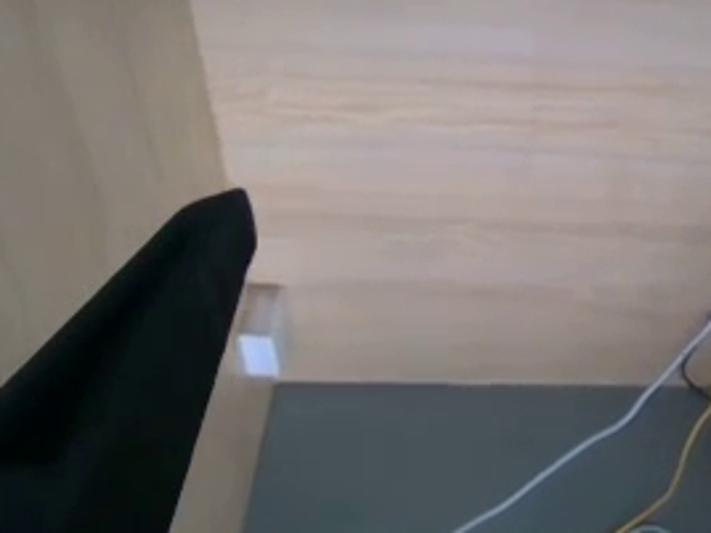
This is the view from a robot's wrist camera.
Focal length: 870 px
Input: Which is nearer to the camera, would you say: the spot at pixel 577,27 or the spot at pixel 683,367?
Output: the spot at pixel 577,27
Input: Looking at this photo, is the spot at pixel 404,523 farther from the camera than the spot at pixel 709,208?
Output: yes
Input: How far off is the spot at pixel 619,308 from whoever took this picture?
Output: 1.077 m
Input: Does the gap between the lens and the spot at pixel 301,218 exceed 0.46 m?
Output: yes
